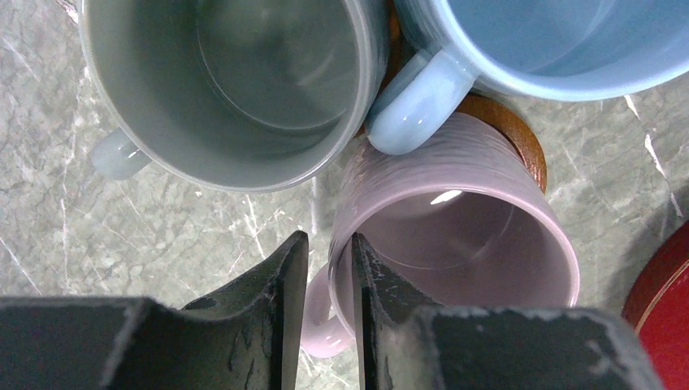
closer to camera (pixel (64, 231) vs pixel (470, 114)): pixel (470, 114)
spatial distance pixel (64, 231) to pixel (204, 175): 23.2 centimeters
farther target (pixel (163, 264), pixel (204, 175)): pixel (163, 264)
pixel (75, 79) distance to camera: 22.1 centimeters
